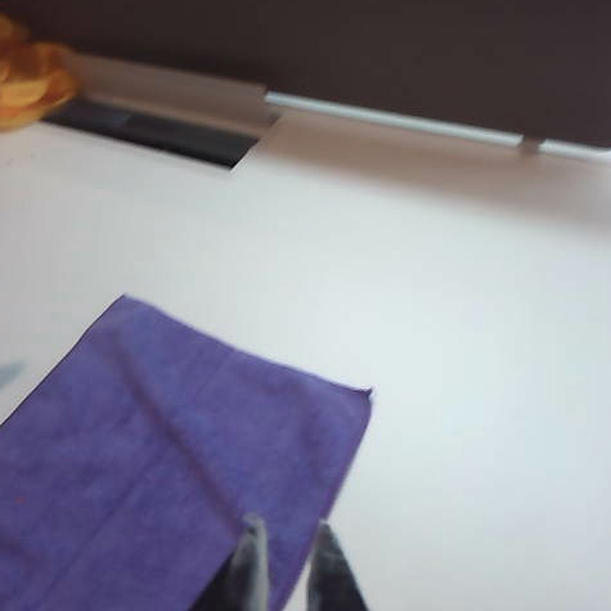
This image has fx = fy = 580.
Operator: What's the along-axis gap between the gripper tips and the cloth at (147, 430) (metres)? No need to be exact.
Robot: 0.29
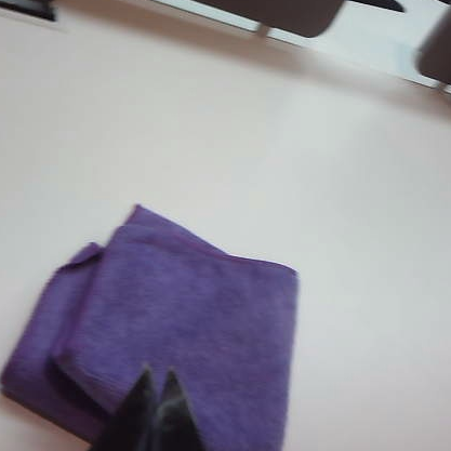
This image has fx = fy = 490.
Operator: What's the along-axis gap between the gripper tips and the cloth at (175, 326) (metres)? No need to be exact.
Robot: 0.16
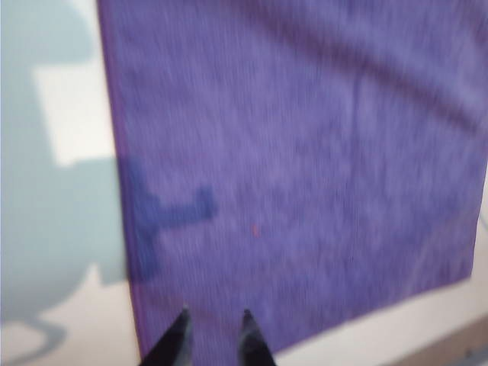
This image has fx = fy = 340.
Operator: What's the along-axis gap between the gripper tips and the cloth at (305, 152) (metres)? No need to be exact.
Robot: 0.13
